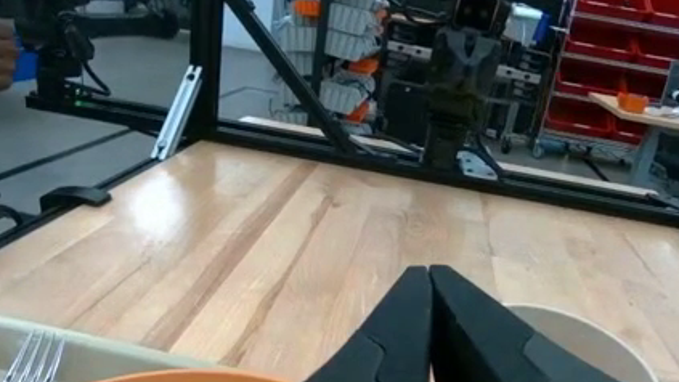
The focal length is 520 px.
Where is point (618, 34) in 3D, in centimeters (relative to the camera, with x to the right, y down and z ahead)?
(195.6, -109.5, 351.9)

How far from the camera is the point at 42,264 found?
1.383 ft

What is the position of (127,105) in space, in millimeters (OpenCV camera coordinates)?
(-329, -134, 833)

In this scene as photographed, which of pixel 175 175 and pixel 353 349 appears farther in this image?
pixel 175 175

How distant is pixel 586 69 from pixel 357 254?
371.3 cm

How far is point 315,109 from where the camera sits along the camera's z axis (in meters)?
0.74

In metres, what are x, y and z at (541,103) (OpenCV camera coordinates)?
(1.484, -0.640, 3.729)

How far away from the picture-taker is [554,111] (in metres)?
3.76

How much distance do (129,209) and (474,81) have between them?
0.38 m

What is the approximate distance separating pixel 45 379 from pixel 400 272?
0.28 metres

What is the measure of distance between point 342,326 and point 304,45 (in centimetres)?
237.8

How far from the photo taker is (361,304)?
1.382 ft

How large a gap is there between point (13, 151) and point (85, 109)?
259.4 cm

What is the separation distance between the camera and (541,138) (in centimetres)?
377.9

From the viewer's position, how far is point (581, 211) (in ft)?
2.28

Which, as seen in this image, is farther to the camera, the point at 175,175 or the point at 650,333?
the point at 175,175

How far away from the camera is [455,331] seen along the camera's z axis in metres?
0.08

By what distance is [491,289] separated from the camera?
46.8 centimetres

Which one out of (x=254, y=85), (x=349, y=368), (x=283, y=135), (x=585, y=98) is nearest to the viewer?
(x=349, y=368)

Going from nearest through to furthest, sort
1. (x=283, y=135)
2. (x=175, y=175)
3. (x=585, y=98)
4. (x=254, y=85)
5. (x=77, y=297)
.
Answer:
(x=77, y=297) → (x=175, y=175) → (x=283, y=135) → (x=585, y=98) → (x=254, y=85)

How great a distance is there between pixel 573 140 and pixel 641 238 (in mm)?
3474

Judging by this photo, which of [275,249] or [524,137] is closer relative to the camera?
[275,249]

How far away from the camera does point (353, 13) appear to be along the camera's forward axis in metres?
2.56
